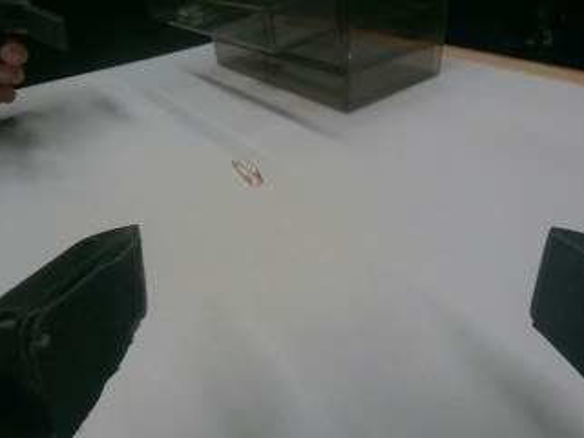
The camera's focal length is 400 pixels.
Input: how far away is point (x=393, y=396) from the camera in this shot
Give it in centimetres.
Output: The depth is 14.9 cm.
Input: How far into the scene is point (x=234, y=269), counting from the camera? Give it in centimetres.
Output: Close to 21.0 cm.
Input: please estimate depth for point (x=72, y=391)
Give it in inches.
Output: 2.5 in.
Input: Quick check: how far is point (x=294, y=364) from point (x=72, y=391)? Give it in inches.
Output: About 4.4 in apart.
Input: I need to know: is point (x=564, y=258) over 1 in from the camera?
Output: yes
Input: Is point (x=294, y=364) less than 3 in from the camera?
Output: no
